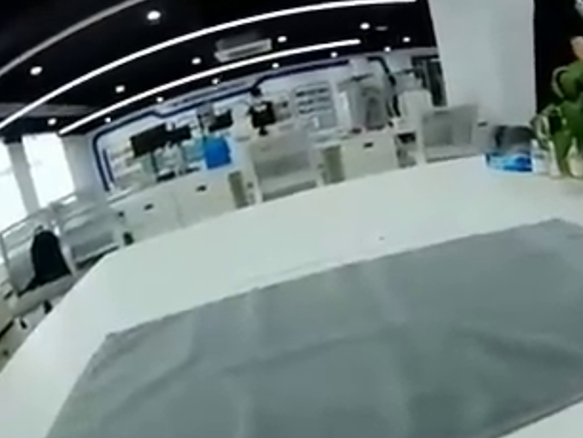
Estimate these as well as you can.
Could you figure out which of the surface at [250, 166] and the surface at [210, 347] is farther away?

surface at [250, 166]

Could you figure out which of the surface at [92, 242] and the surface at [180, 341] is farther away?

surface at [92, 242]

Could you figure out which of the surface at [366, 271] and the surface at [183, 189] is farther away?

surface at [183, 189]

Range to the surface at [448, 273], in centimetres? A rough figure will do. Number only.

44

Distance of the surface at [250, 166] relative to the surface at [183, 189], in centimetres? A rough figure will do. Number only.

50

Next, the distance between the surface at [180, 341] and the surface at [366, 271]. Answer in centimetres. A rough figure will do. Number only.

25

